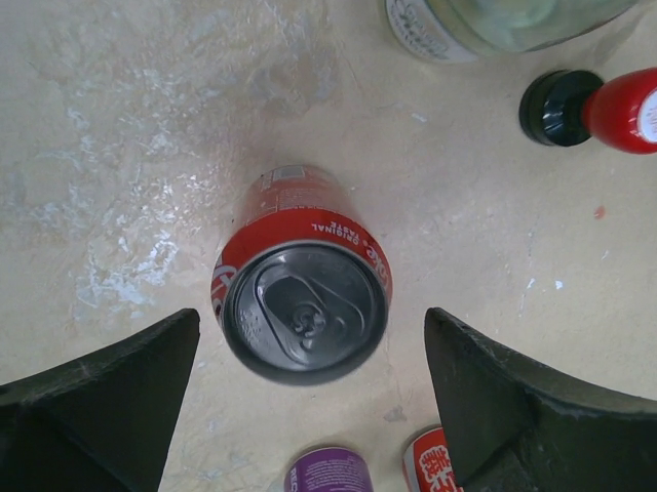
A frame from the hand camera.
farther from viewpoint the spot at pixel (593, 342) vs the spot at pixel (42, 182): the spot at pixel (593, 342)
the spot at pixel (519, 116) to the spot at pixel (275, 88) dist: 14.2 centimeters
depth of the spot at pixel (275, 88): 21.0 centimeters
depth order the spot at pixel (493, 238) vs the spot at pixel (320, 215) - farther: the spot at pixel (493, 238)
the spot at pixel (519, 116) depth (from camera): 23.2 centimeters
